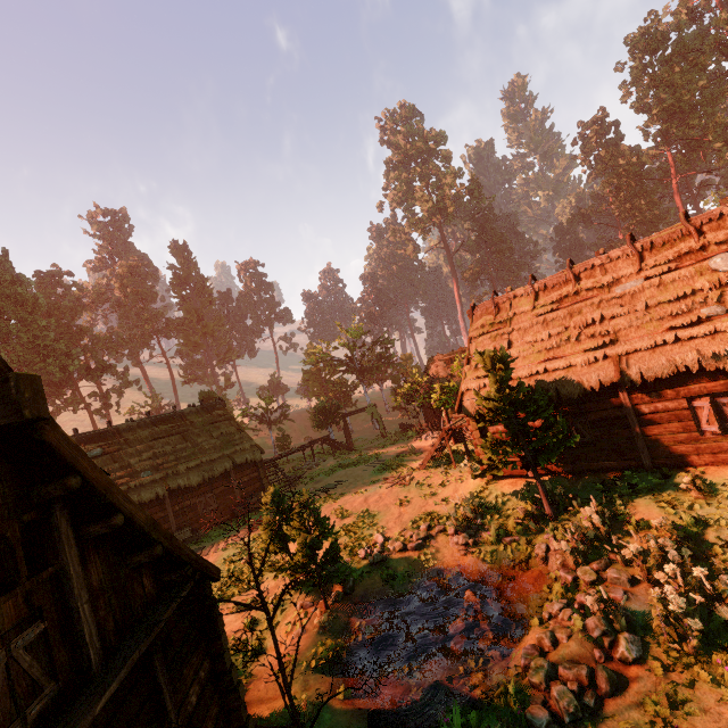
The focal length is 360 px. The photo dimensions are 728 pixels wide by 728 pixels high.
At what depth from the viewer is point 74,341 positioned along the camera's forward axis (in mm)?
47688

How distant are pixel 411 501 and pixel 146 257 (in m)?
68.7

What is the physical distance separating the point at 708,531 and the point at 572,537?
10.7 feet

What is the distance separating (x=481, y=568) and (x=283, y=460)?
2957 centimetres

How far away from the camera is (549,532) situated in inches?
464

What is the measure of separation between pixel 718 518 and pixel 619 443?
3661mm

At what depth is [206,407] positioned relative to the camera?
27172 millimetres

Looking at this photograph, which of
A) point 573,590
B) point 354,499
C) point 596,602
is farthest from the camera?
point 354,499

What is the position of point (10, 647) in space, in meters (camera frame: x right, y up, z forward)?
(-4.03, -3.24, 4.16)

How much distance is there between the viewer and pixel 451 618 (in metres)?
10.6

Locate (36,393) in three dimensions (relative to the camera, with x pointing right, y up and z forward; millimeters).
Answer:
(-3959, -351, 4406)

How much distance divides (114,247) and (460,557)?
252ft

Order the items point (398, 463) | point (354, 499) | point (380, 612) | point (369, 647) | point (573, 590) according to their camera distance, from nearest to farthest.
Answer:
point (573, 590) < point (369, 647) < point (380, 612) < point (354, 499) < point (398, 463)

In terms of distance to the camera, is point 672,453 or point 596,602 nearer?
point 596,602

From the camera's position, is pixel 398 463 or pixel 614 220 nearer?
pixel 398 463

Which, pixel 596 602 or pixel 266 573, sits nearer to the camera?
pixel 596 602

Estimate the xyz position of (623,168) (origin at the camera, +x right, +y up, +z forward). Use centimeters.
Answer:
(4084, 3065, 5719)

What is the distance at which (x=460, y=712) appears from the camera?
7.31m

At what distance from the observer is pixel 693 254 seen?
12.7 metres

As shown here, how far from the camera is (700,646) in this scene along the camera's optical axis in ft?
22.1

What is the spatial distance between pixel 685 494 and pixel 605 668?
21.6ft

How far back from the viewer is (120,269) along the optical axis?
57625mm

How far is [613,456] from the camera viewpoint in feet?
42.5
